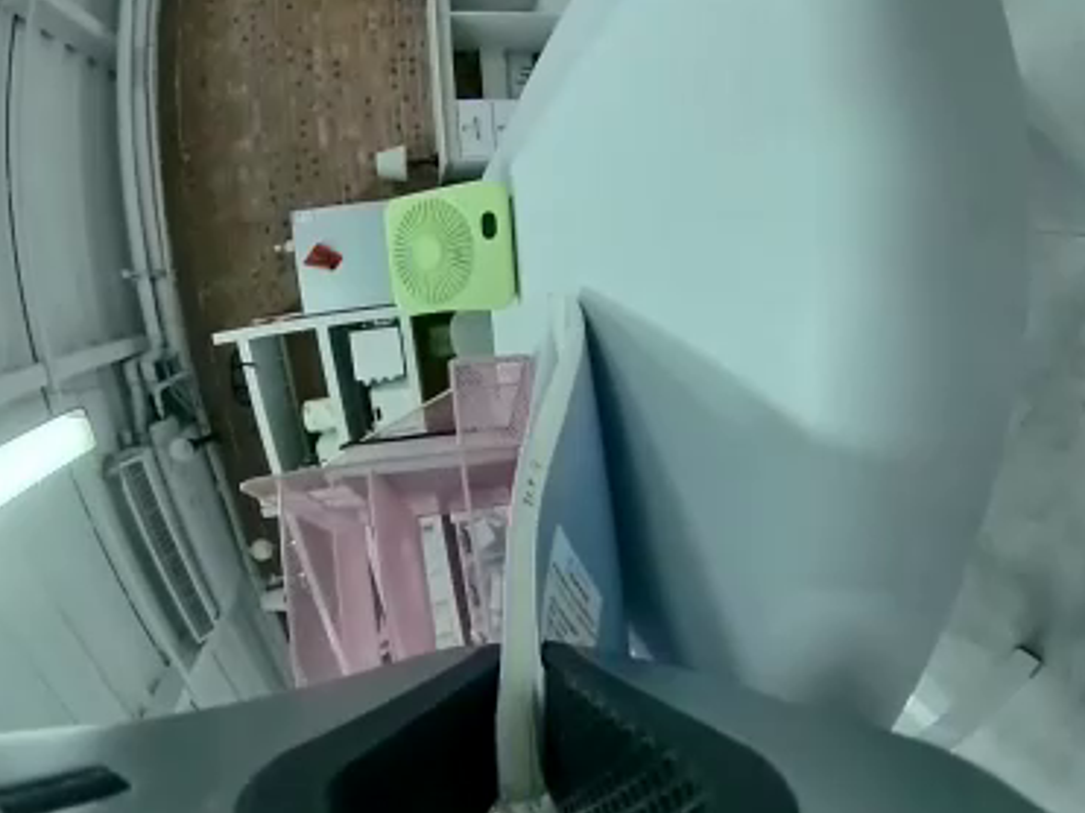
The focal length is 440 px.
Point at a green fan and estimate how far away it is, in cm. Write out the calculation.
Pixel: (448, 250)
Edge pixels: (444, 186), (457, 311)
Span in pixels = sqrt((457 - 444)^2 + (311 - 186)^2) = 126 px
Real span ≈ 13.4 cm
Depth = focal length * real span / span in pixels = 440 * 13.4 / 126 = 46.8 cm
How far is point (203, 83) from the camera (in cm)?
192.3
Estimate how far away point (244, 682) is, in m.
3.011
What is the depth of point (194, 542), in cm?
236.6
